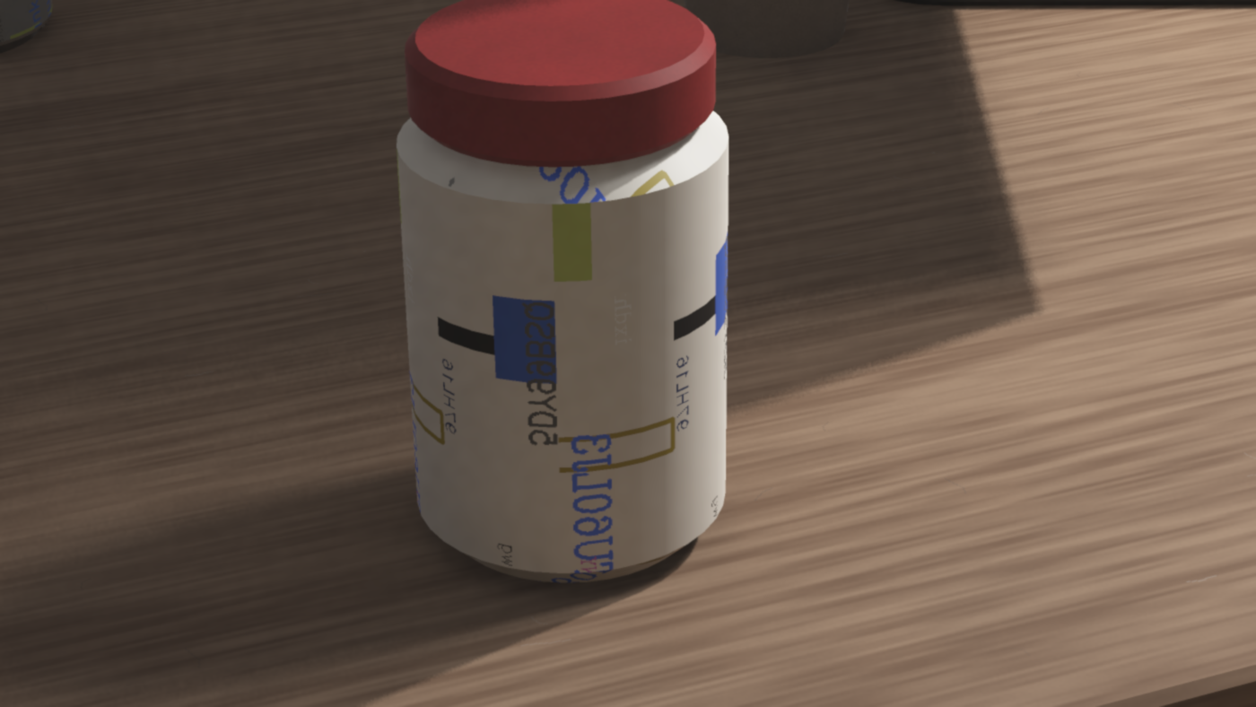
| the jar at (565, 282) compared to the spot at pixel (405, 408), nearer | The jar at (565, 282). |
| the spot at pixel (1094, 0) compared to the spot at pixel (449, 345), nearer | The spot at pixel (449, 345). |
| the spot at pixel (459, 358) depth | 44.2 cm. |
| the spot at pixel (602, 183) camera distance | 42.3 cm. |
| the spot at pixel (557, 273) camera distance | 42.7 cm. |
